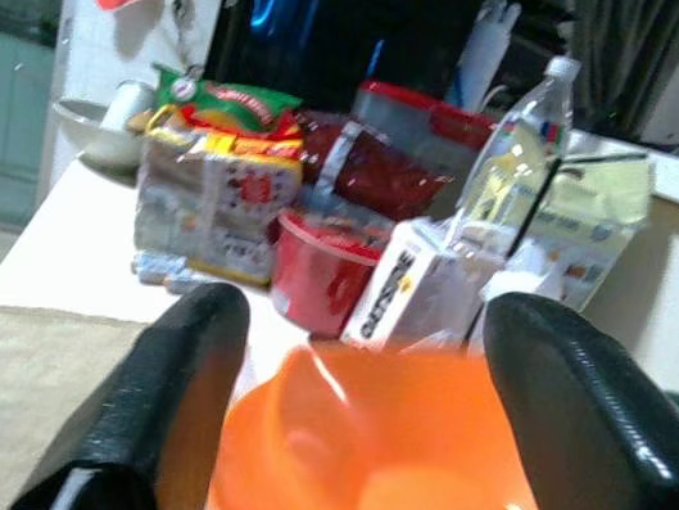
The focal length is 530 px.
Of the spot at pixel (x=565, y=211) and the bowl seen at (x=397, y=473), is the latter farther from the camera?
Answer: no
